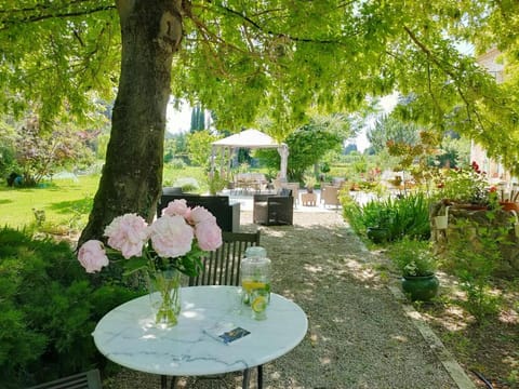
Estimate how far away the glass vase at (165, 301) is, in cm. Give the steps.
Edge pixels: (165, 270), (165, 326)
True size ≈ 26.6 cm
Size in pixels = 326 - 270 = 56 px
Focal length ≈ 380 px
Depth = focal length × true size / size in pixels = 380 × 26.6 / 56 = 180.5 cm
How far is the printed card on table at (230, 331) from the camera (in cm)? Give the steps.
Edge pixels: (203, 331), (250, 333)
True size ≈ 21.5 cm
Size in pixels = √((250 - 203)² + (333 - 331)²) = 47 px
Depth = focal length × true size / size in pixels = 380 × 21.5 / 47 = 173.8 cm
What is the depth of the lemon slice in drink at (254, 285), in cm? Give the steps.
Edge pixels: (241, 285), (267, 285)
True size ≈ 13.1 cm
Size in pixels = 267 - 241 = 26 px
Depth = focal length × true size / size in pixels = 380 × 13.1 / 26 = 191.5 cm
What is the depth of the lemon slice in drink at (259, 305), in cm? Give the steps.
Edge pixels: (259, 295), (259, 313)
True size ≈ 8.6 cm
Size in pixels = 313 - 295 = 18 px
Depth = focal length × true size / size in pixels = 380 × 8.6 / 18 = 181.6 cm
